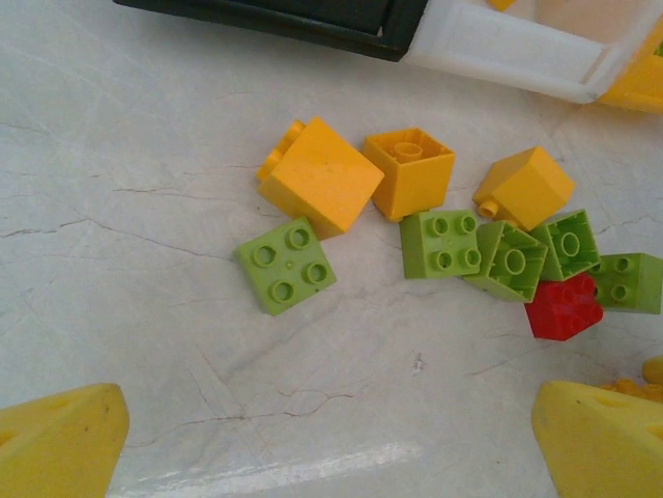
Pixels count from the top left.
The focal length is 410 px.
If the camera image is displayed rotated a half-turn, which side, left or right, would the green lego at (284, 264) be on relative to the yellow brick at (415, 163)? right
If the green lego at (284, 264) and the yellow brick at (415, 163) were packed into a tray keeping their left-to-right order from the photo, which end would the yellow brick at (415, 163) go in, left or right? right
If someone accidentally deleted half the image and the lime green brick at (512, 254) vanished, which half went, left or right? right
